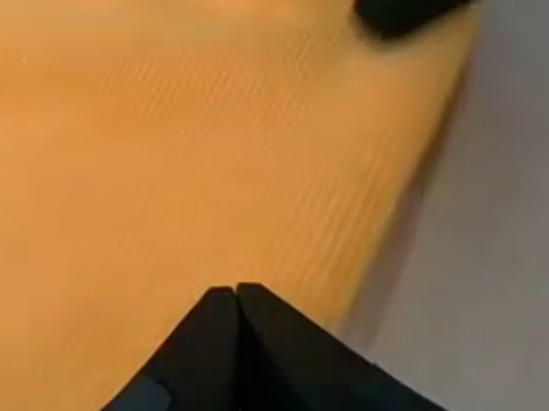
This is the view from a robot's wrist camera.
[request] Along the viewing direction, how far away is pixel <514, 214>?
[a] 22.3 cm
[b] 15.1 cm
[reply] [b] 15.1 cm
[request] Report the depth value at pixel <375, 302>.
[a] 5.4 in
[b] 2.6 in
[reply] [a] 5.4 in
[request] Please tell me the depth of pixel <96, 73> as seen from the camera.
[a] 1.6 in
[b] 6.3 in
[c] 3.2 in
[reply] [b] 6.3 in
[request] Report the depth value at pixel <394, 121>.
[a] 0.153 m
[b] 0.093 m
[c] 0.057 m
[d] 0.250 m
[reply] [a] 0.153 m
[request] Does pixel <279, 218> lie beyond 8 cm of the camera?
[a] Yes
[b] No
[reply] [a] Yes
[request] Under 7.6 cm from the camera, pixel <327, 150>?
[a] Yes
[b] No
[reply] [b] No
